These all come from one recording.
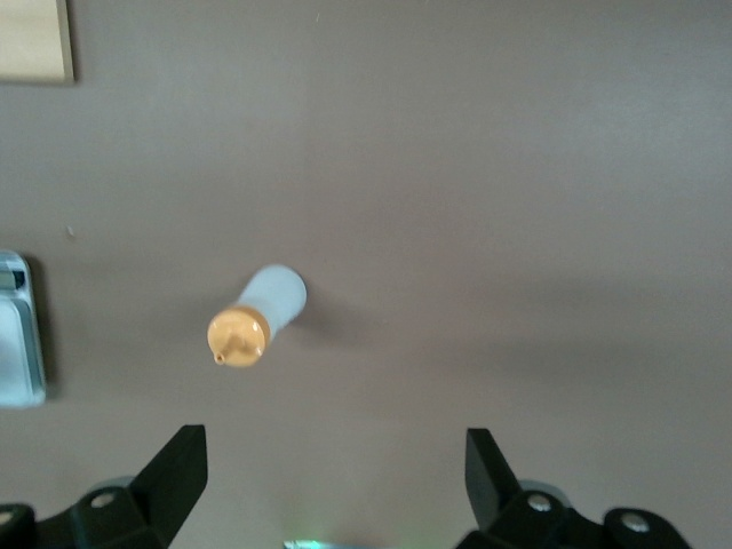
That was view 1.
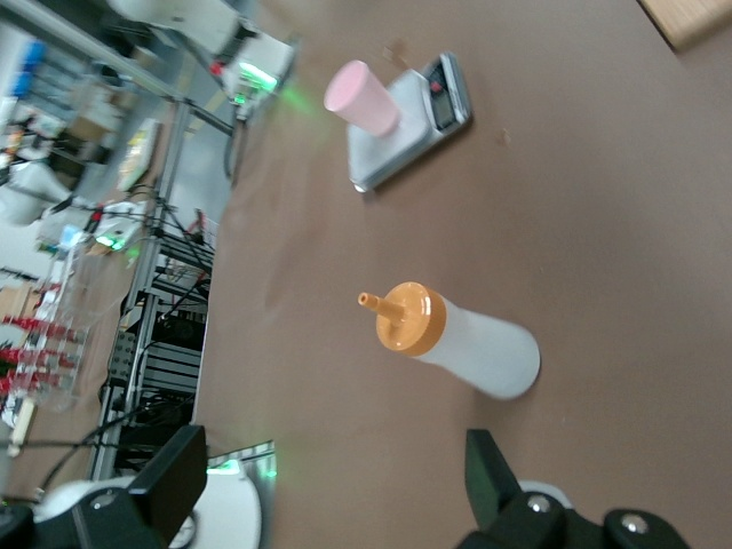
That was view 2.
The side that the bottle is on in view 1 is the left.
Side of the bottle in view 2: right.
